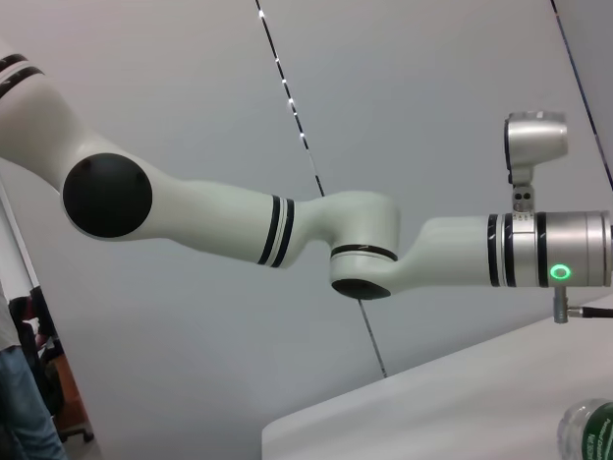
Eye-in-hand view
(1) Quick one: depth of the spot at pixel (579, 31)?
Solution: 0.842 metres
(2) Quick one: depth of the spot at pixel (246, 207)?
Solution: 0.502 metres
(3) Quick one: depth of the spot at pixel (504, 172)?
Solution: 0.871 metres
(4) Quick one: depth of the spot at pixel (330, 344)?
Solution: 0.868 metres
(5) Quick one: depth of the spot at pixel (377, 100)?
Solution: 0.859 metres
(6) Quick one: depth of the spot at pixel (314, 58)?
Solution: 0.851 metres
